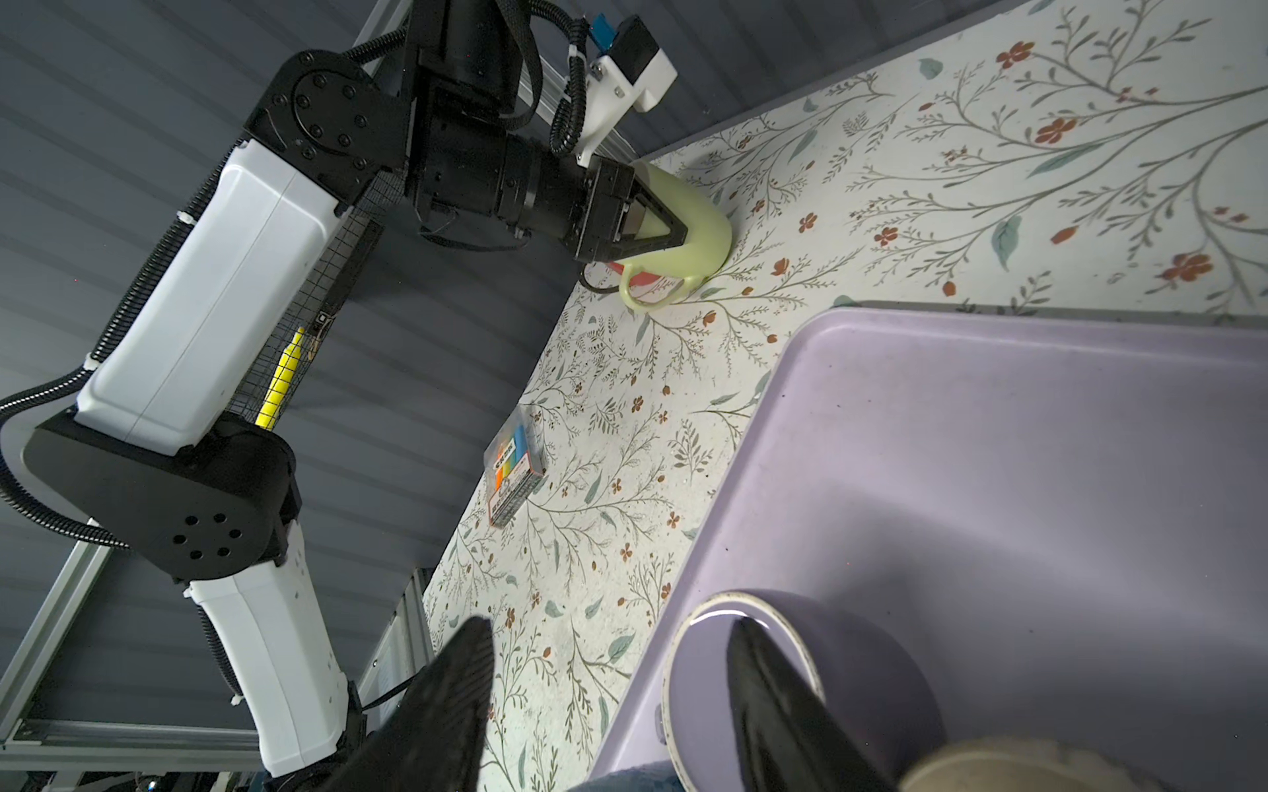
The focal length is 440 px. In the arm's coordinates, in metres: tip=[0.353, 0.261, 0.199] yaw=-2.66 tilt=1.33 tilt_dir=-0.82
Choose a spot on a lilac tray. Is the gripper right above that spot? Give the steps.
Lilac tray: at (1001, 485)
Spot straight below the gripper: (867, 710)
Gap right in the picture ≈ 0.069 m
Gap up in the picture ≈ 0.077 m
Picture right, in the arm's axes = (cos(yaw), sin(yaw)) = (cos(-2.66), sin(-2.66)) = (-0.886, -0.463)
Picture up, in the arm's axes = (-sin(yaw), cos(yaw)) = (0.463, -0.886)
Move = gap right * picture right + gap up * picture up = 0.069 * (-0.886, -0.463) + 0.077 * (0.463, -0.886) = (-0.025, -0.100) m
Target = tip + move = (0.353, 0.261) + (-0.025, -0.100) = (0.328, 0.161) m
Length of the move = sqrt((-0.025)^2 + (-0.100)^2) = 0.103 m
Lined up (within 0.02 m)? 0.103 >= 0.02, so no
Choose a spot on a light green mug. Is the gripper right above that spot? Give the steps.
Light green mug: at (689, 262)
Spot straight below the gripper: (867, 710)
Gap right in the picture ≈ -0.039 m
Gap up in the picture ≈ 0.326 m
Picture right, in the arm's axes = (cos(yaw), sin(yaw)) = (cos(-2.66), sin(-2.66)) = (-0.886, -0.463)
Picture up, in the arm's axes = (-sin(yaw), cos(yaw)) = (0.463, -0.886)
Move = gap right * picture right + gap up * picture up = -0.039 * (-0.886, -0.463) + 0.326 * (0.463, -0.886) = (0.185, -0.271) m
Target = tip + move = (0.353, 0.261) + (0.185, -0.271) = (0.538, -0.010) m
Length of the move = sqrt(0.185^2 + (-0.271)^2) = 0.328 m
Lined up (within 0.02 m)? 0.328 >= 0.02, so no
